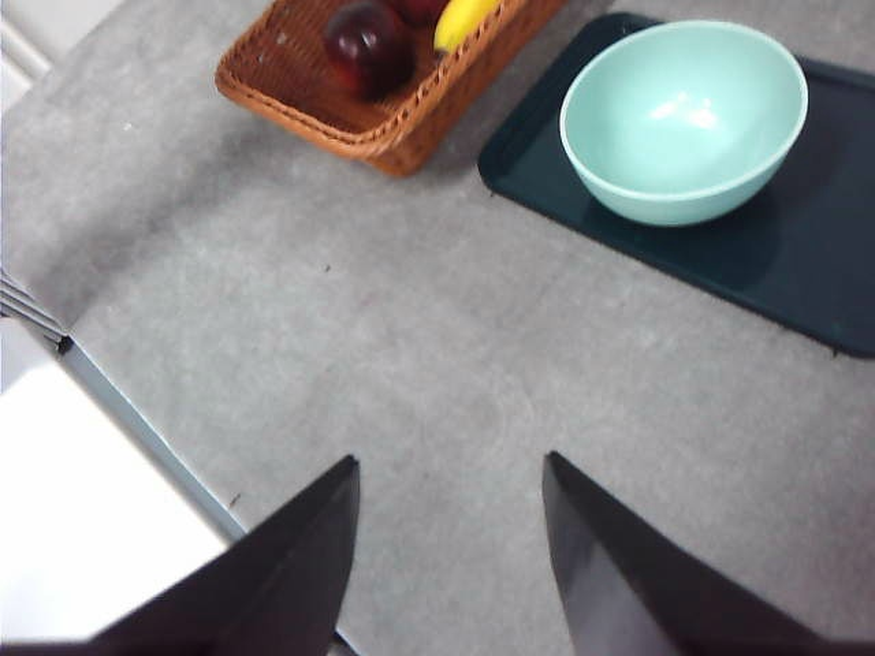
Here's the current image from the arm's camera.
> Suppose the image is cut in two down the middle and only the left piece is saved. Is the teal bowl at (681, 119) in the saved piece?
No.
> If the dark tray at (790, 256) were pushed a little toward the left edge of the frame, would it get farther from the centre?
No.
> Between the dark tray at (790, 256) and the image centre, which has the smaller pixel x-coordinate, the object or the centre?
The centre.
